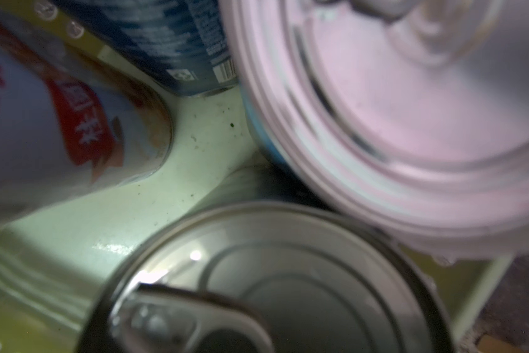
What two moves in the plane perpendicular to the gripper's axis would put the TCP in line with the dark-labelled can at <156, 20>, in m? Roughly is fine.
You'd move 0.03 m to the left and 0.10 m up.
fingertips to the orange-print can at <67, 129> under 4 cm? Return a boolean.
False
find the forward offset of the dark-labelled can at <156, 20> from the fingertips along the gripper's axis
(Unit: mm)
The dark-labelled can at <156, 20> is 8 mm ahead.
